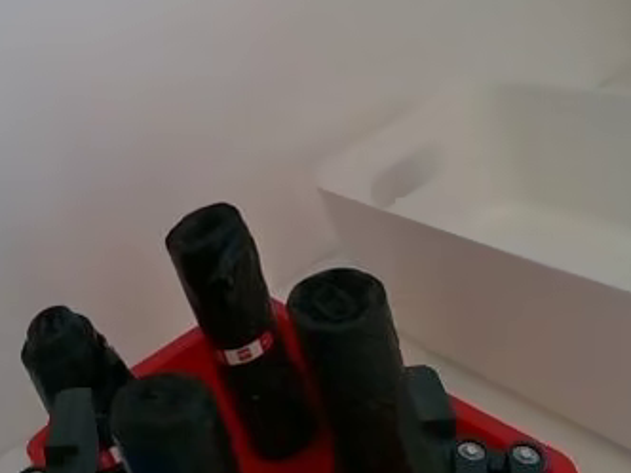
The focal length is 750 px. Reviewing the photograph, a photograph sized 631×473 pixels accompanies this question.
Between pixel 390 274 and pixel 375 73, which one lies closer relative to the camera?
pixel 390 274

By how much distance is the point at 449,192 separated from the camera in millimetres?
630

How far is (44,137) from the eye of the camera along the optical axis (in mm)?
479

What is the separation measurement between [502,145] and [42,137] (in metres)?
0.361

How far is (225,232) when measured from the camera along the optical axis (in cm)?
39.2

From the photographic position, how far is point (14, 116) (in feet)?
1.518

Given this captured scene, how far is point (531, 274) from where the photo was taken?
0.397m

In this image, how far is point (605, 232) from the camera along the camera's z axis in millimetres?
588

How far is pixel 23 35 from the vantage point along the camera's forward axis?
45.3 cm

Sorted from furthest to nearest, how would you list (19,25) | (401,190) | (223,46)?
(401,190), (223,46), (19,25)

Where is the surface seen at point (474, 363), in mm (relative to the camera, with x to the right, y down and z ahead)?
(96, 77, 488)

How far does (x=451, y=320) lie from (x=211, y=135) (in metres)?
0.219

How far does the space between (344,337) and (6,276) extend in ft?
0.939

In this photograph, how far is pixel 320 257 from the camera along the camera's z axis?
66.1cm

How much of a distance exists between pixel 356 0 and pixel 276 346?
31.9cm

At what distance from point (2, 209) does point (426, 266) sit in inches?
10.76

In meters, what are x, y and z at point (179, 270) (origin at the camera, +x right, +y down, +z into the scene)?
(-0.071, 0.018, 0.391)

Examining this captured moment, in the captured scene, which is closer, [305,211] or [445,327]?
[445,327]

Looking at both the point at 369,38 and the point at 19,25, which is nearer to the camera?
the point at 19,25

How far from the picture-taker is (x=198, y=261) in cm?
38.5

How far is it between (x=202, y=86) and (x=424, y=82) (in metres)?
0.232

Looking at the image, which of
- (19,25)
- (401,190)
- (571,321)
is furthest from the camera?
(401,190)

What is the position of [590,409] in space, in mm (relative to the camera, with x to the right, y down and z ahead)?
(143, 89, 426)
